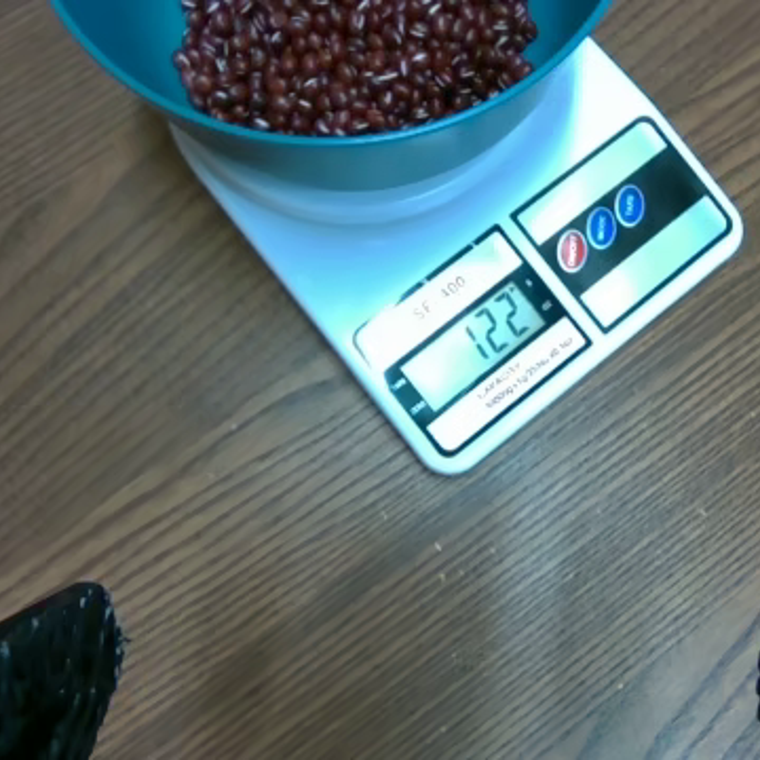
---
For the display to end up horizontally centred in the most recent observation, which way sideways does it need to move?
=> left
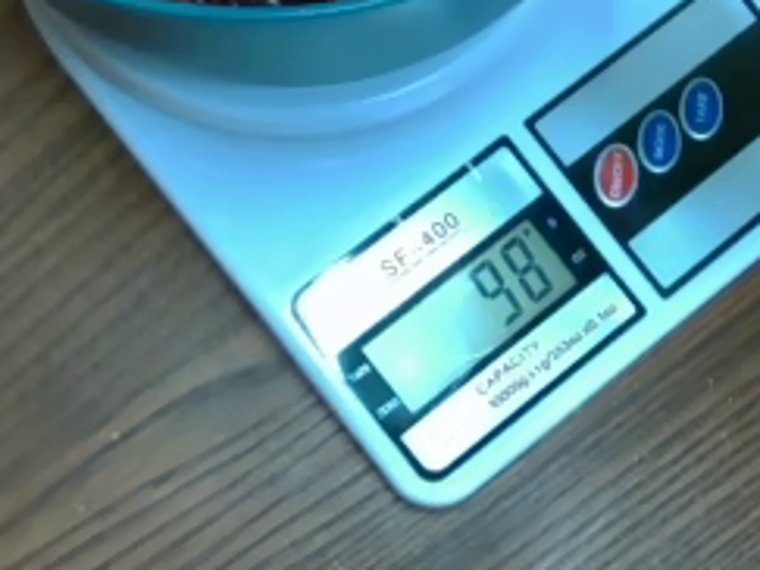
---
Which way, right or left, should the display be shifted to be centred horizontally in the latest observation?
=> left
